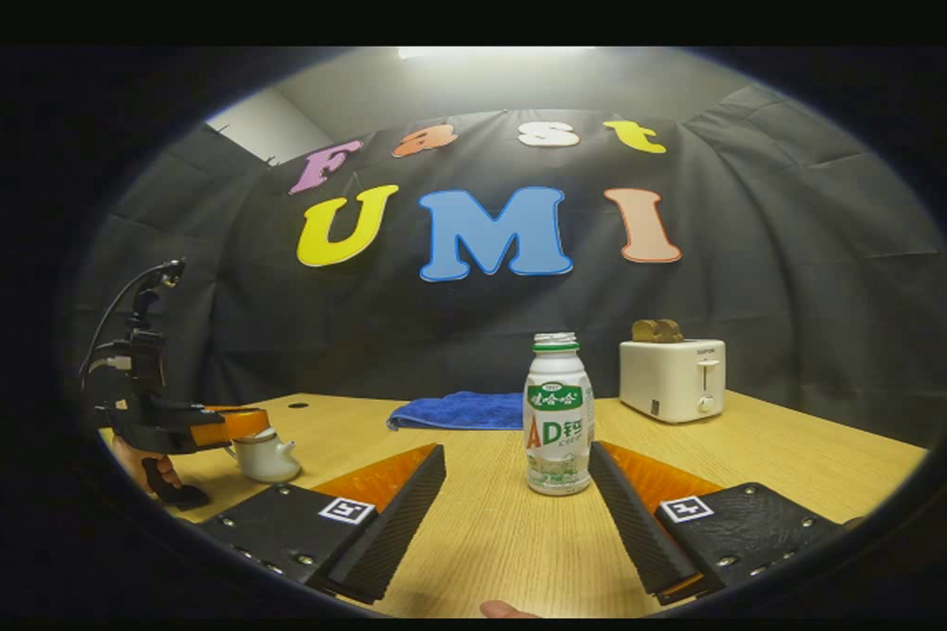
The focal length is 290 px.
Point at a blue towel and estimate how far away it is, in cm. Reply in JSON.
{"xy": [466, 410], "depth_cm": 48.7}
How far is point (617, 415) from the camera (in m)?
0.491
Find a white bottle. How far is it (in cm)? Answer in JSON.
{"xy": [558, 392], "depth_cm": 22.6}
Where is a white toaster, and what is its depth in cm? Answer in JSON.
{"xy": [670, 371], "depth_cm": 39.2}
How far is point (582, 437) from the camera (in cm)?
23.3
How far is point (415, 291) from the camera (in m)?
0.627
